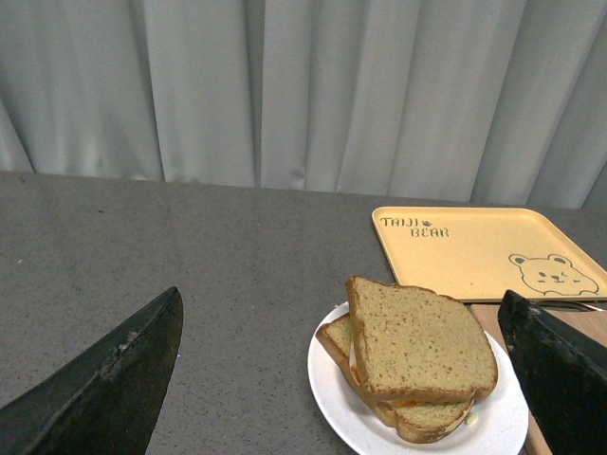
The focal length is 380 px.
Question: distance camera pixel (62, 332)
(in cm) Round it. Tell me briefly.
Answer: The camera sees pixel (62, 332) at a depth of 41 cm.

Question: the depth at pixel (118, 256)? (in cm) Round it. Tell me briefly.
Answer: The distance between the lens and pixel (118, 256) is 54 cm.

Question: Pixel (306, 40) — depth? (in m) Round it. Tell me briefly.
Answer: The camera is separated from pixel (306, 40) by 0.58 m.

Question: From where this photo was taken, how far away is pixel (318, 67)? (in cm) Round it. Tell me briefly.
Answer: From the viewpoint of this photo, pixel (318, 67) is 61 cm away.

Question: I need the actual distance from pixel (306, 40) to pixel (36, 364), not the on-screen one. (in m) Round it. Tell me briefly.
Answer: The Euclidean distance from pixel (306, 40) to pixel (36, 364) measures 0.55 m.

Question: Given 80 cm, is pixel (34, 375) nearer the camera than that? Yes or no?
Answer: Yes.

